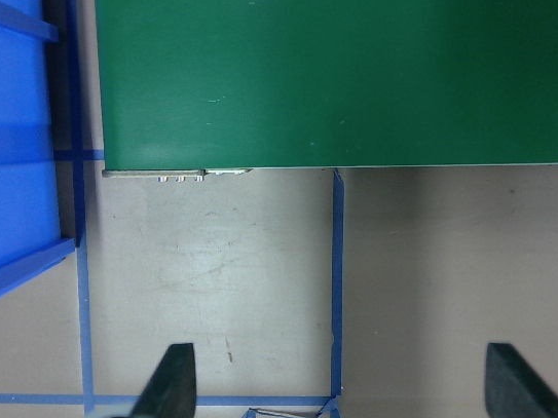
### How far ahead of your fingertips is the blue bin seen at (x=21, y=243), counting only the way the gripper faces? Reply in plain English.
Looks like 8.5 inches.

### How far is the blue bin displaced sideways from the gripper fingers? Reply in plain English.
Roughly 9.5 inches to the left.

